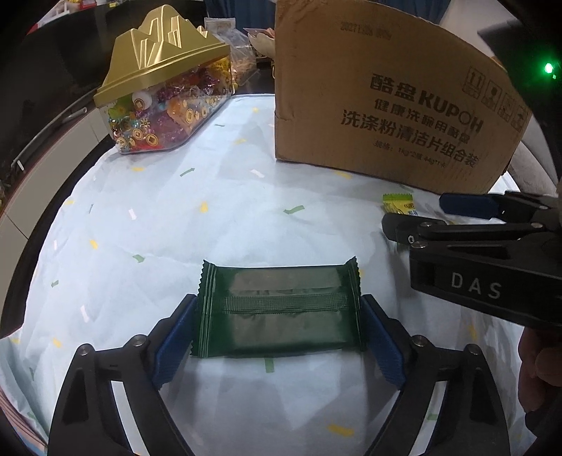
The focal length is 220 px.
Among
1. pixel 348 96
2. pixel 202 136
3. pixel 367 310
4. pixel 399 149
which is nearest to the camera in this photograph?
pixel 367 310

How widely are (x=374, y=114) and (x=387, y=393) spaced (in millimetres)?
181

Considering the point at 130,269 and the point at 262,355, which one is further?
the point at 130,269

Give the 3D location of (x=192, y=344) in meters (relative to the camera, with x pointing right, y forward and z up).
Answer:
(-0.046, 0.098, -0.057)

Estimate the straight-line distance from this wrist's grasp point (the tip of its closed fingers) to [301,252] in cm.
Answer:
3.0

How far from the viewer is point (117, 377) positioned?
0.050 m

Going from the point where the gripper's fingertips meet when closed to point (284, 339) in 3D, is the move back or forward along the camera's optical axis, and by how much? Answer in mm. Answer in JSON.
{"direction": "back", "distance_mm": 29}

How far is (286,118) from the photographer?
148 millimetres

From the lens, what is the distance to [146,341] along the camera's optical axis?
0.067 m

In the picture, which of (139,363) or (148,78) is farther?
(148,78)

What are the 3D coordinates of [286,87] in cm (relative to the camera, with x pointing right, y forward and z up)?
(0.6, 12.6, 10.7)

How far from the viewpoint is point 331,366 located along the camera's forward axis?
95mm

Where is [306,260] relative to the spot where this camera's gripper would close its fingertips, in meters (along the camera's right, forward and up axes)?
(0.017, 0.000, 0.021)

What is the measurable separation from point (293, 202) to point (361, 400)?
13.8 cm

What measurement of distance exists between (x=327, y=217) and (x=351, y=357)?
0.310 ft

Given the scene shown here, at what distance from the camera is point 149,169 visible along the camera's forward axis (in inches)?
7.47

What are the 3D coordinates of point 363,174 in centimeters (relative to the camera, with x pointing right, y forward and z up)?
(7.7, 17.9, 5.8)

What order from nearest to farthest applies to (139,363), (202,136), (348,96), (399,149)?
(139,363) < (348,96) < (399,149) < (202,136)

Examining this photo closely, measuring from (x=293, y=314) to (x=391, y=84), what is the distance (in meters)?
0.160

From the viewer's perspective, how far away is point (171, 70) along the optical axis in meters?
0.142

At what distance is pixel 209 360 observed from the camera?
0.096 metres

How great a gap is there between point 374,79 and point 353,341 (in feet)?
0.535

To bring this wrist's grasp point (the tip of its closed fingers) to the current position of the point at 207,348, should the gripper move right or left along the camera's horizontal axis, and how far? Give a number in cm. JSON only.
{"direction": "left", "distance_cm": 3.7}

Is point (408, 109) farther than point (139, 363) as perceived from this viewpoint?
Yes

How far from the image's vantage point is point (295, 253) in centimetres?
13.4

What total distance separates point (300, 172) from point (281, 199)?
0.037 m

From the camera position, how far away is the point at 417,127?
124mm
